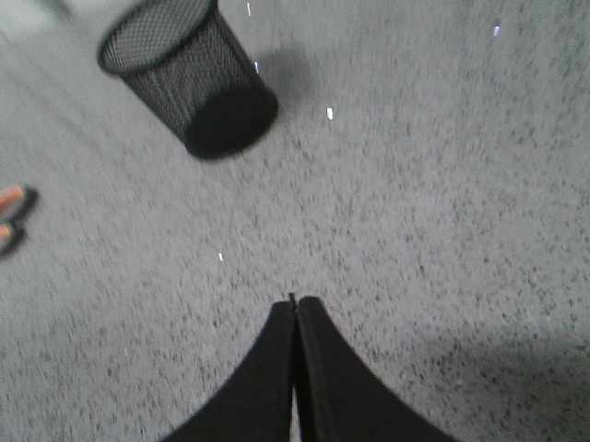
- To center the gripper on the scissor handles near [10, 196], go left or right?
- left
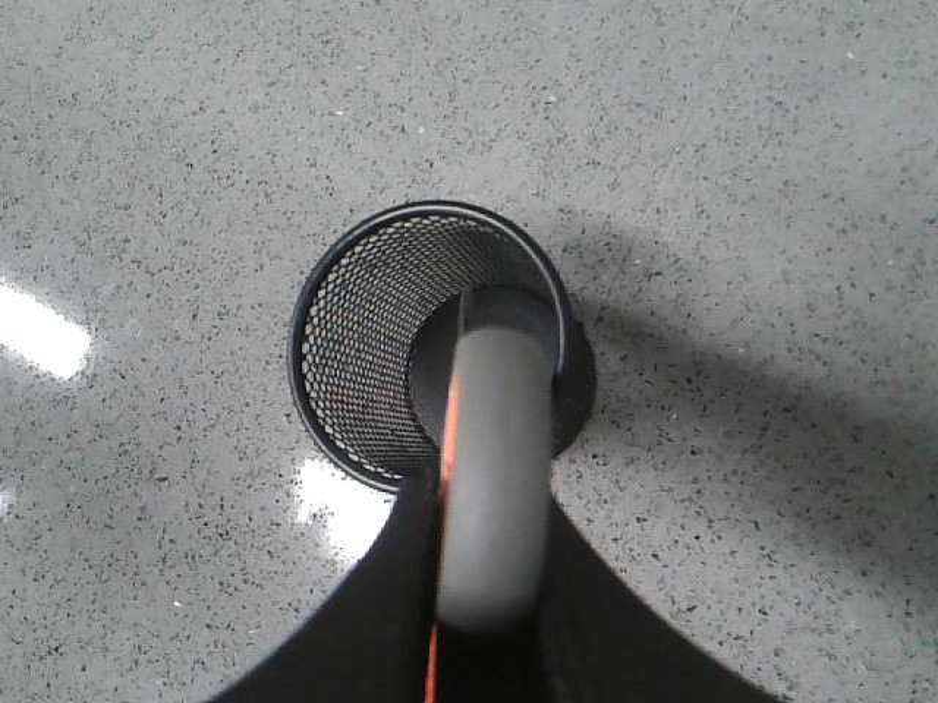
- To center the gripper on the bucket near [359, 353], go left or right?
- left
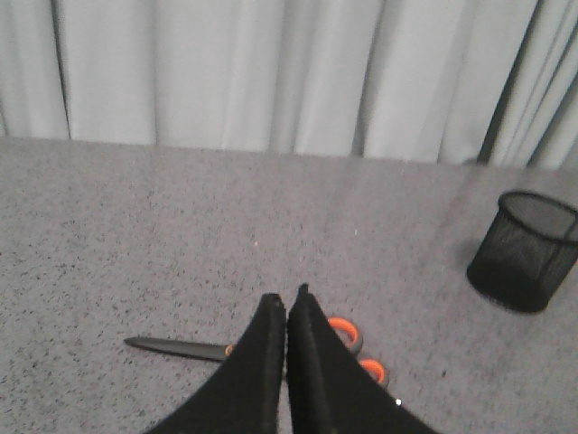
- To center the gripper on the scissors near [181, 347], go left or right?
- left
